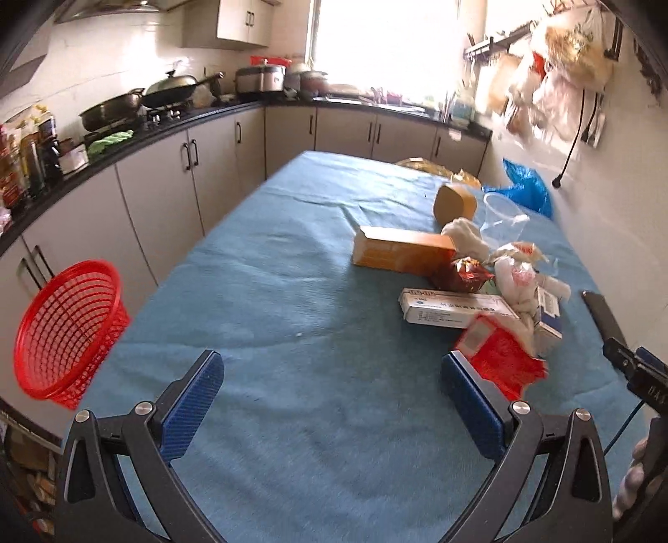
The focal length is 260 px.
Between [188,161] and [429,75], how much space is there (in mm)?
1834

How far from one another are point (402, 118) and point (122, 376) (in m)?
1.639

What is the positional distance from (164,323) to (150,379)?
2.23 inches

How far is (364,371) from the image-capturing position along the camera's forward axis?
18.9 centimetres

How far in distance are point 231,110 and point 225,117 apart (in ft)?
0.211

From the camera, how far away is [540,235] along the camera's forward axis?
0.427m

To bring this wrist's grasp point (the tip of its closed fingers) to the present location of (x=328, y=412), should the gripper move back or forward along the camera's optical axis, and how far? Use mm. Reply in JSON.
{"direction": "forward", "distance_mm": 31}

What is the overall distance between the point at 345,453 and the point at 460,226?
10.54 inches

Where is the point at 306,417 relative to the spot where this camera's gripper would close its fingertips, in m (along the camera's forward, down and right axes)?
(0.027, 0.061, -0.018)

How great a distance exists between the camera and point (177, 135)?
2.561 feet

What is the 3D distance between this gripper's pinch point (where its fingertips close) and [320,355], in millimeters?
71

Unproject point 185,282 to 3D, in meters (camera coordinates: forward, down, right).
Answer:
(0.232, 0.005, -0.150)

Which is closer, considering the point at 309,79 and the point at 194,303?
the point at 194,303

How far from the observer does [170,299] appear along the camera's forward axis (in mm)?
214

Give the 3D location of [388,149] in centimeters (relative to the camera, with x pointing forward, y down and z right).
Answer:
(141.4, -78.9, 34.5)

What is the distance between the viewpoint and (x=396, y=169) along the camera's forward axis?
0.554 metres

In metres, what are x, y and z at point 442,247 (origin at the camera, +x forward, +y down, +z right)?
(0.248, -0.032, 0.114)

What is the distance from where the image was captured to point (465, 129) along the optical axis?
121.5cm

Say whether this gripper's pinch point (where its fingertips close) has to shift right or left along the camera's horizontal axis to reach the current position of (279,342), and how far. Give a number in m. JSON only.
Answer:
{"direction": "left", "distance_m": 0.042}

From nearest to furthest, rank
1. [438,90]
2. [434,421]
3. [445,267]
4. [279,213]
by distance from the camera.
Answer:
[434,421] → [445,267] → [279,213] → [438,90]

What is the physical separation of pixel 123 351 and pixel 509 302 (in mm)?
376

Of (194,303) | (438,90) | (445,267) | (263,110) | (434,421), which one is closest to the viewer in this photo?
(434,421)

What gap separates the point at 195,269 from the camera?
0.248 metres

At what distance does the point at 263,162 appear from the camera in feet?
5.289

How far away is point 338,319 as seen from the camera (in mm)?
224

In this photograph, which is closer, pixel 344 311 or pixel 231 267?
pixel 344 311

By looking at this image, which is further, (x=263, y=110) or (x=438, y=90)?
(x=438, y=90)
